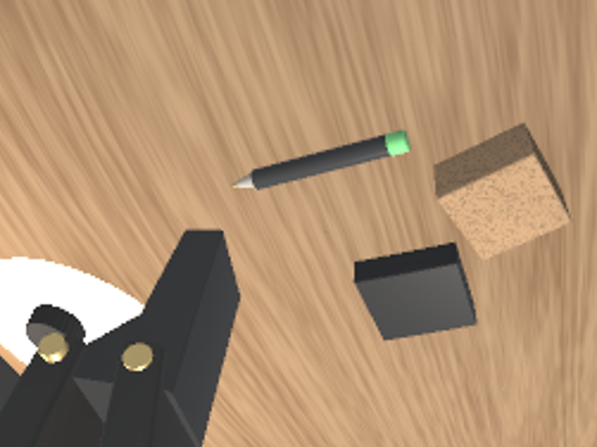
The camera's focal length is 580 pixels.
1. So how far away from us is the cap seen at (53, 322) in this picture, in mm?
519 millimetres
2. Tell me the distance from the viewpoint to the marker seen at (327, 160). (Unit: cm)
35.8 centimetres
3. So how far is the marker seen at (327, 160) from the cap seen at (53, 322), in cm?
32.7 centimetres
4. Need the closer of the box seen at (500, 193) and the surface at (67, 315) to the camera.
the box seen at (500, 193)
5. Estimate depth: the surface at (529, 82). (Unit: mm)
314 millimetres
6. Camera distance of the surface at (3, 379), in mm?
690 millimetres
